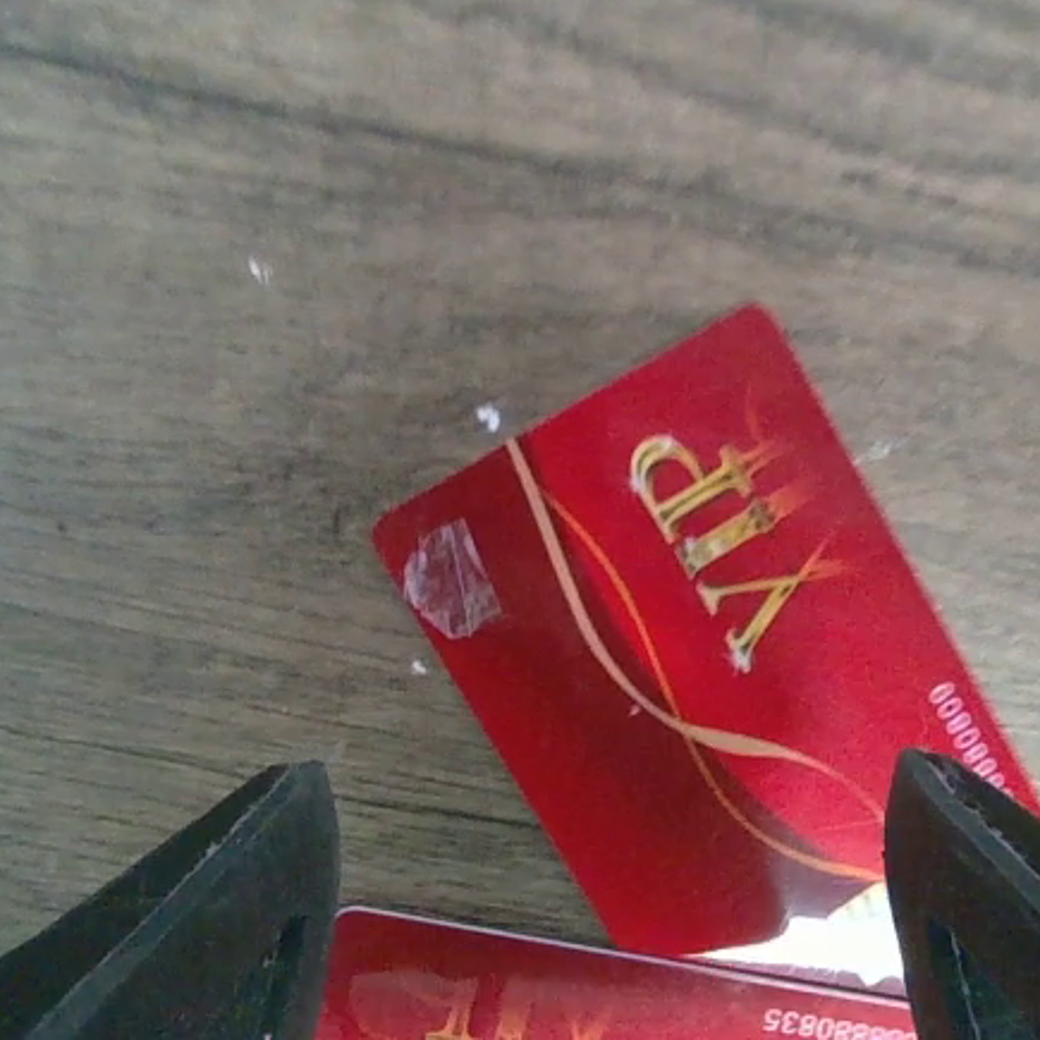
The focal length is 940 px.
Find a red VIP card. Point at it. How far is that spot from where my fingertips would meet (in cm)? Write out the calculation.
Where the fingertips would meet: at (613, 815), depth ≈ 9.5 cm
Red VIP card: at (670, 598), depth ≈ 11.1 cm
Ahead = object depth − fingertip depth = 11.1 − 9.5 = 1.6 cm
Right of the fingertips ≈ 0.7 cm
Down from the fingertips ≈ -2.0 cm
Straight-line distance = √(ahead² + right² + down²) = √(1.6² + 0.7² + (-2.0)²) = 2.7 cm
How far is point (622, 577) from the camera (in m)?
0.110
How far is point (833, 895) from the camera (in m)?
0.114
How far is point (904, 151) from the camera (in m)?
0.114
